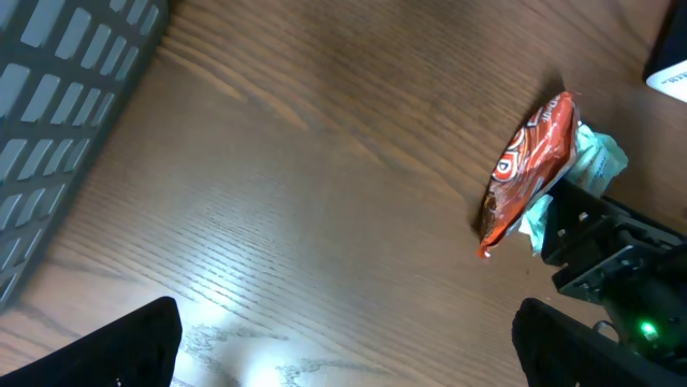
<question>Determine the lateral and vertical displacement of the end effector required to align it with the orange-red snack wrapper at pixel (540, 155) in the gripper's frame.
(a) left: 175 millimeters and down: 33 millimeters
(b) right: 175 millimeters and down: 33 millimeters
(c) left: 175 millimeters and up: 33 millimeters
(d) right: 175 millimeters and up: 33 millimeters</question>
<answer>(b) right: 175 millimeters and down: 33 millimeters</answer>
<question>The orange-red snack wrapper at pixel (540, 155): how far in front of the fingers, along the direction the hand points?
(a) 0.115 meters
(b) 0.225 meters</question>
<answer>(b) 0.225 meters</answer>
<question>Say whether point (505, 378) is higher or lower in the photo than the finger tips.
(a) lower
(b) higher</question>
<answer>(a) lower</answer>
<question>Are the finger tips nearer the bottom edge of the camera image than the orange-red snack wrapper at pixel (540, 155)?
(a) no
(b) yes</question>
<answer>(b) yes</answer>
